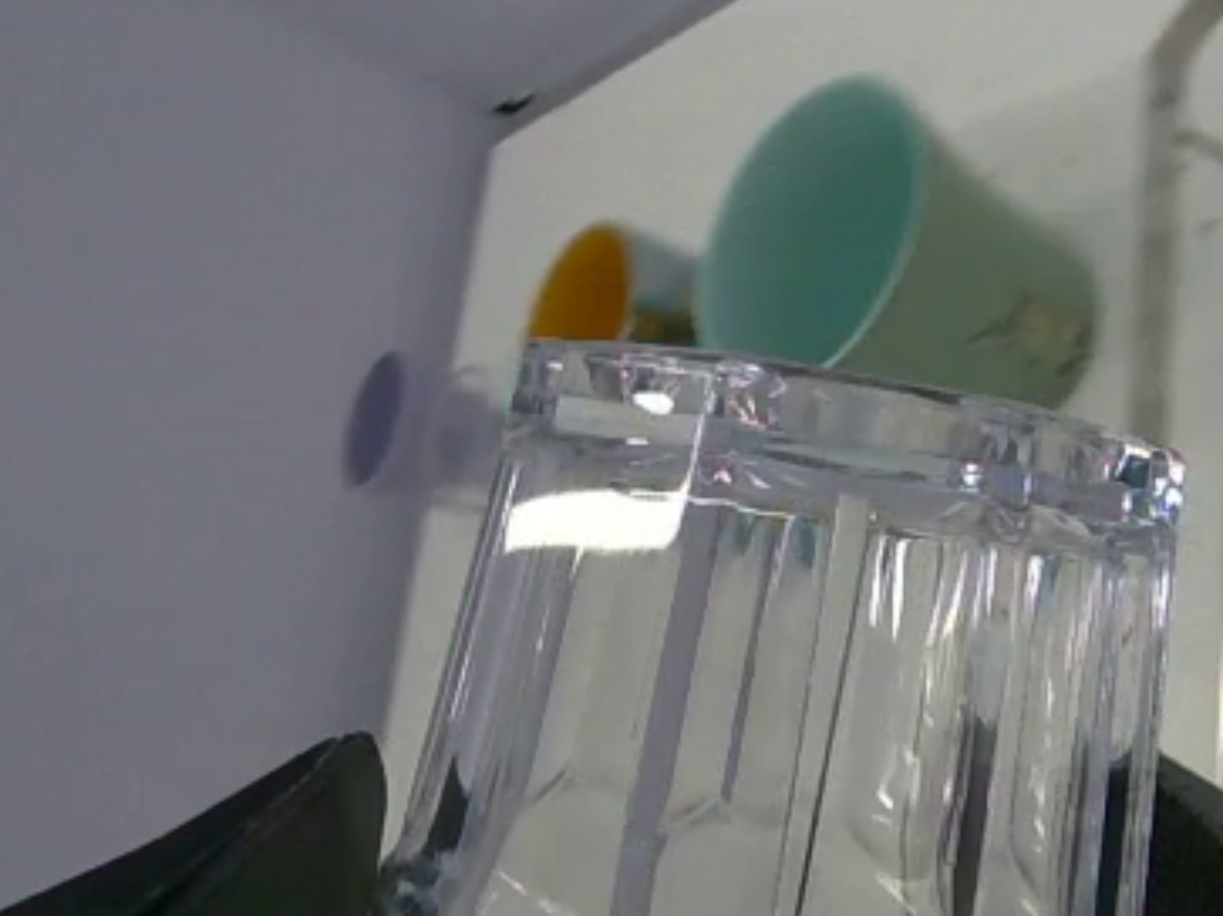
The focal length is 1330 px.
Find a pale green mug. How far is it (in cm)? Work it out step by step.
Pixel: (864, 254)
Opposite edges: (724, 202), (1082, 265)
Size in the image = sqrt((1082 - 724)^2 + (265 - 202)^2) = 364 px
Real size: about 12.4 cm
Depth = focal length * real size / size in the image = 1330 * 12.4 / 364 = 45.3 cm
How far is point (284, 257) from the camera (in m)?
0.844
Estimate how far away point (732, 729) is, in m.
0.095
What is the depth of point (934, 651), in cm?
9.5
